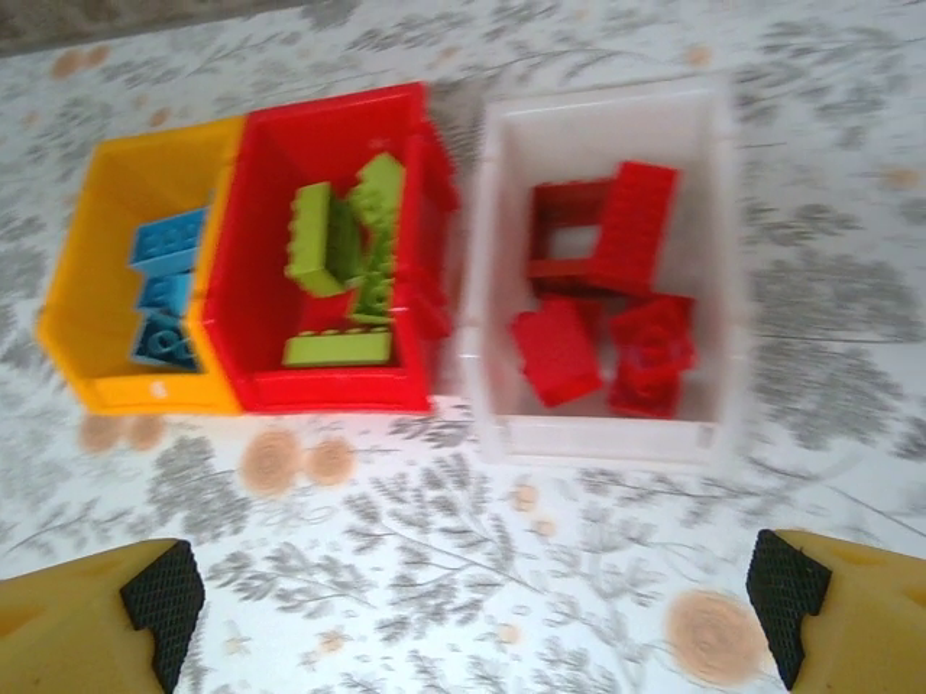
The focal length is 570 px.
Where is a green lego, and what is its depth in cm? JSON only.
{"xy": [326, 252], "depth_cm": 33.6}
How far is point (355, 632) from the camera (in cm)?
30.3
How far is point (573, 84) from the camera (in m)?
0.383
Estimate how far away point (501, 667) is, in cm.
27.8
